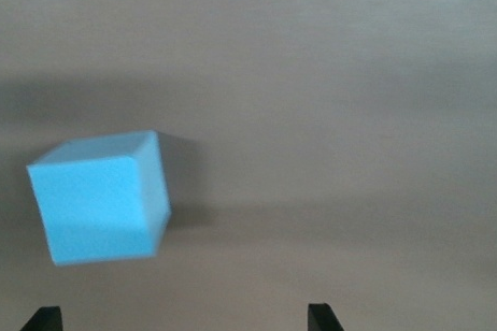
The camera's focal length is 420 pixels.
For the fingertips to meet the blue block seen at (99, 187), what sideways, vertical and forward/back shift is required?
Left by 5 centimetres / up by 4 centimetres / forward by 5 centimetres
